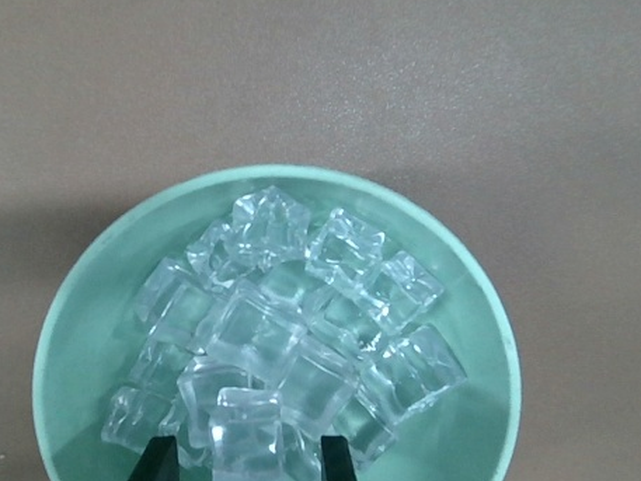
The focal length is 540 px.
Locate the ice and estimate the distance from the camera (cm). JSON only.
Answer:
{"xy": [282, 335], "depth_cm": 16.7}

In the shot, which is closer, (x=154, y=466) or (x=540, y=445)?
(x=154, y=466)

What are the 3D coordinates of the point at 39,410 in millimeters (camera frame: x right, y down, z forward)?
(-77, 46, 141)

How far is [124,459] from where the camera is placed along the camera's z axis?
0.165 metres

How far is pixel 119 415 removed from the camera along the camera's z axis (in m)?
0.163

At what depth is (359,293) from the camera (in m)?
0.168

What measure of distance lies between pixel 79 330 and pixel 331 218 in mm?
79

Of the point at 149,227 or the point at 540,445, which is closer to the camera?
the point at 149,227

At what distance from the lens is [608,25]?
0.628 feet

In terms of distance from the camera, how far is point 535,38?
0.624ft

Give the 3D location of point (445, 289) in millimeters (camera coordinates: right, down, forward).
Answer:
(36, 14, 161)

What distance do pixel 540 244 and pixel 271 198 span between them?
105 mm

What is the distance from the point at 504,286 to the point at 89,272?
142 mm

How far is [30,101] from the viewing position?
0.181 metres

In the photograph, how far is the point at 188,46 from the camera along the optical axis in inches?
7.18

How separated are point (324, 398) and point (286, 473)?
0.089 ft

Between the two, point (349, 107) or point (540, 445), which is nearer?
point (349, 107)

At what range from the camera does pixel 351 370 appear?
171 millimetres
